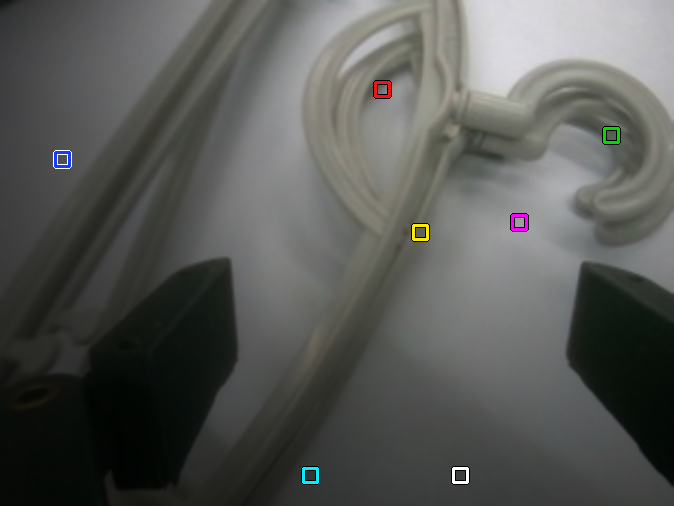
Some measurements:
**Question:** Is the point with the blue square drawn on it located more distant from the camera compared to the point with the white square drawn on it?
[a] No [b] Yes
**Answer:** b

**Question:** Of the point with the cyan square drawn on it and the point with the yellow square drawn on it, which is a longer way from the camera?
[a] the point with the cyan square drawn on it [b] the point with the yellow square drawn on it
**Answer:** b

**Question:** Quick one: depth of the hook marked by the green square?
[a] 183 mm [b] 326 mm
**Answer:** a

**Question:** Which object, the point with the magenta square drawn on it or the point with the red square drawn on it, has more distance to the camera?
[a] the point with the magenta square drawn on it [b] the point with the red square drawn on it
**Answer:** b

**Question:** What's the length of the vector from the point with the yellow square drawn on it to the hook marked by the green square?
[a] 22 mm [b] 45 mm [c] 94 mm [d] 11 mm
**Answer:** c

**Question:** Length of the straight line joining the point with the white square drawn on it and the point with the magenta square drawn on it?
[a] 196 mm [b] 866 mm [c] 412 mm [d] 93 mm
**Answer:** d

